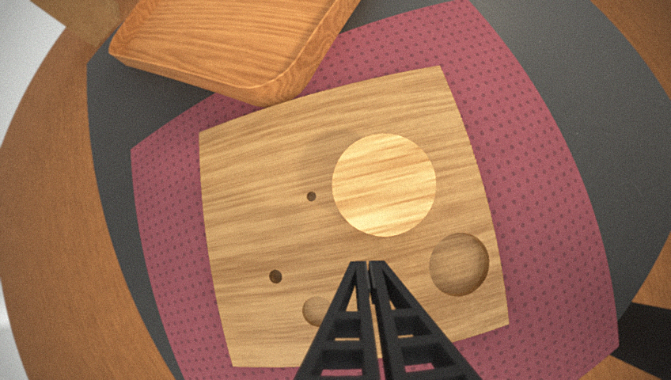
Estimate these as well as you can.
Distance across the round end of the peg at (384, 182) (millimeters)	49
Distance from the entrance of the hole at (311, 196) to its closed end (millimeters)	4
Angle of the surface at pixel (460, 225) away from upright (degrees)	90
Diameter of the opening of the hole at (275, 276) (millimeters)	10
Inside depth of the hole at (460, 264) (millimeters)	9
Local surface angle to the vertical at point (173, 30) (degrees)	90
